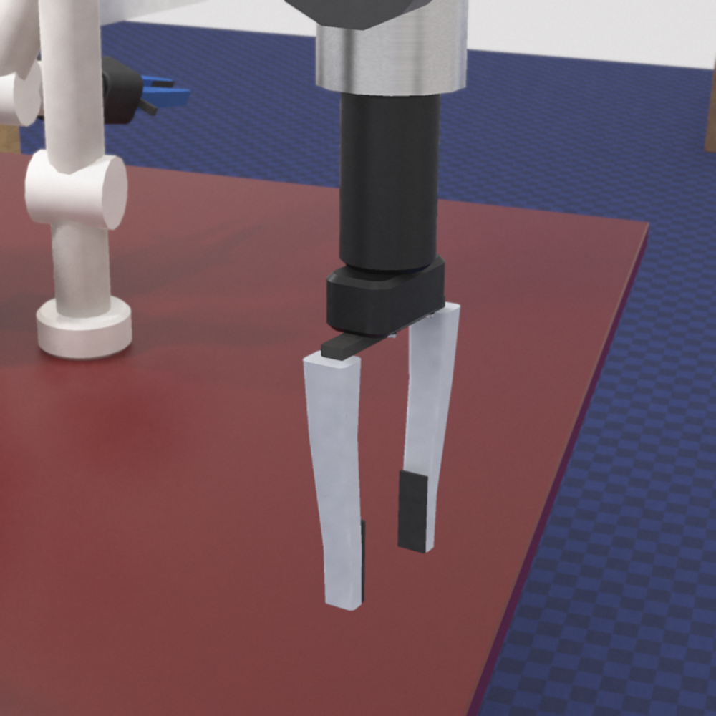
Question: What is the distance between the camera and the surface at column 94, row 167 (m)? Round it. Reply in plain English.
Answer: From the viewpoint of this photo, the surface at column 94, row 167 is 1.3 m away.

Question: Can you tell me whether the surface at column 543, row 709 or the surface at column 81, row 345 is closer to the camera? Reply in plain English.
Answer: Looking at the surface at column 543, row 709 and the surface at column 81, row 345, the camera sits closer to the surface at column 81, row 345.

Question: How far is the surface at column 509, row 604 from me, looking through this camera (m)? Round it. Reply in plain English.
Answer: The distance from the camera to the surface at column 509, row 604 is 1.0 m.

Question: what is distance of the surface at column 107, row 242 to the camera
Report lengths in m. Round it. Reply in plain English.
Answer: The image puts the surface at column 107, row 242 at a depth of 1.3 m.

Question: how far between the surface at column 543, row 709 and the surface at column 107, row 242
Report lengths in m. Round it. Reply in plain English.
Answer: The estimated distance from the surface at column 107, row 242 to the surface at column 543, row 709 is 0.9 m.

